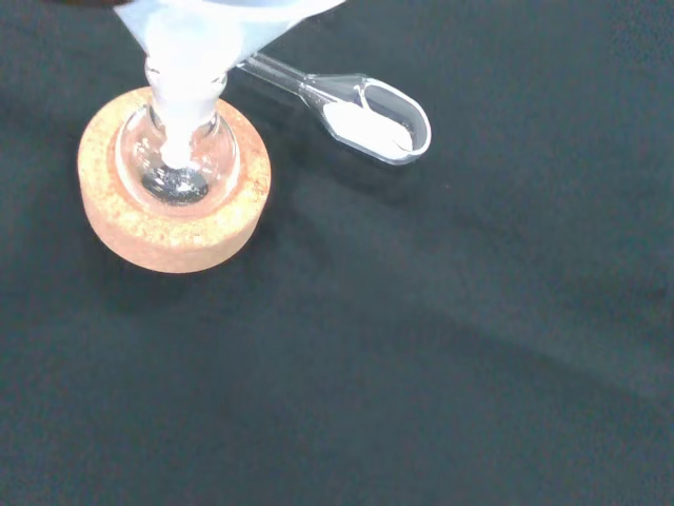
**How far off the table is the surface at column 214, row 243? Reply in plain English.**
Relative to the table, the height of the surface at column 214, row 243 is 2.6cm.

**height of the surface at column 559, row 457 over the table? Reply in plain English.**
Relative to the table, the height of the surface at column 559, row 457 is 0.0cm.

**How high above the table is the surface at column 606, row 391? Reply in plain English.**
Relative to the table, the height of the surface at column 606, row 391 is 0.0cm.

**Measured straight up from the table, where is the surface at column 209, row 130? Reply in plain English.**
Relative to the table, the height of the surface at column 209, row 130 is 6.4cm.

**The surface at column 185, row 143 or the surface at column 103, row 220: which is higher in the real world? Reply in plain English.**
Of the surface at column 185, row 143 and the surface at column 103, row 220, the surface at column 185, row 143 is higher.

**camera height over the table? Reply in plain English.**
The lens's height over the table is 27.4cm.

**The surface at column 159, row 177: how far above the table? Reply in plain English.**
The surface at column 159, row 177 is 3.6cm above the table.

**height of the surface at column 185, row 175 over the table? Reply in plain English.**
Measured up from the table, the surface at column 185, row 175 is at 4.0cm.

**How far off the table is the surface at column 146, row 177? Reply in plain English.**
Measured up from the table, the surface at column 146, row 177 is at 3.4cm.

